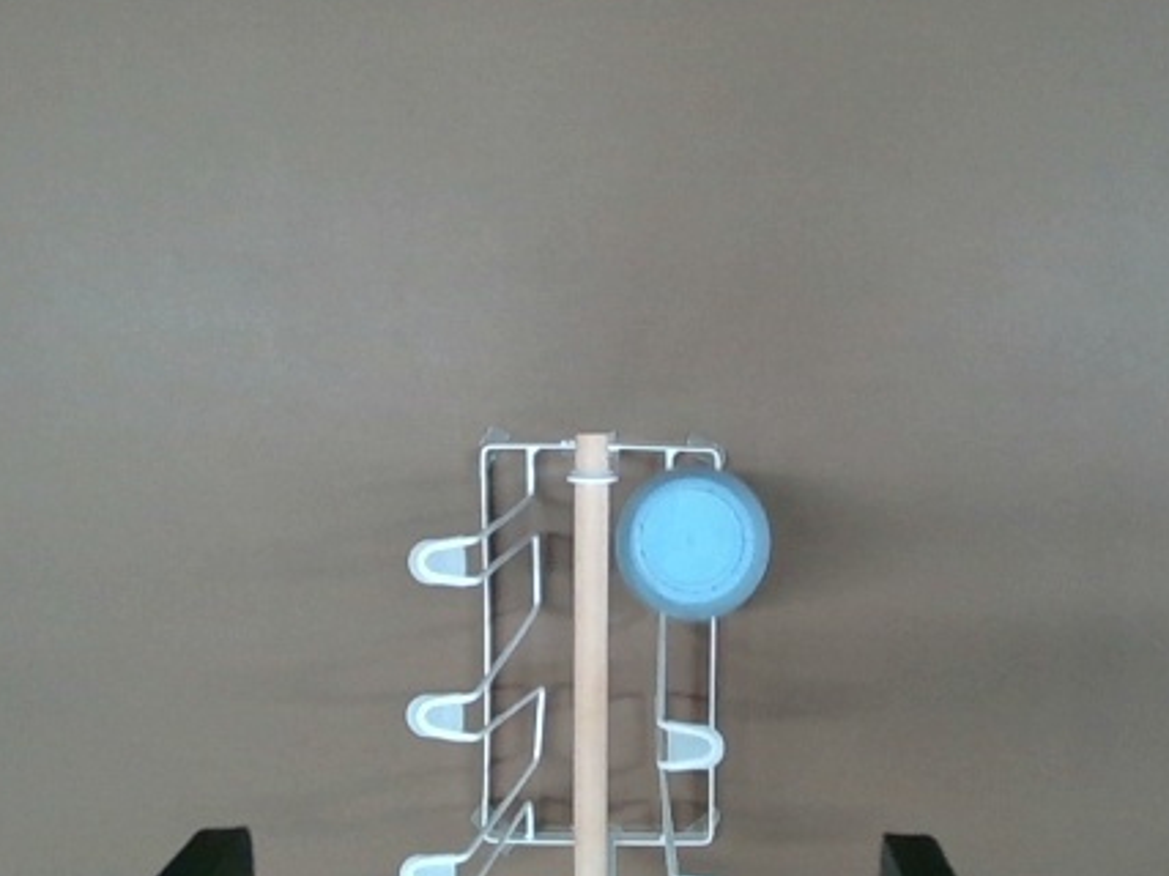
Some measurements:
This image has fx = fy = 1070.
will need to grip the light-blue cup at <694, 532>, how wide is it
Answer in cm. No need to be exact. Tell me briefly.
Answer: The light-blue cup at <694, 532> is approximately 6 centimeters in width.
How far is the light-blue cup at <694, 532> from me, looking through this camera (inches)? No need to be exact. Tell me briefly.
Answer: Along the camera's viewing axis, the light-blue cup at <694, 532> is 17 inches out.
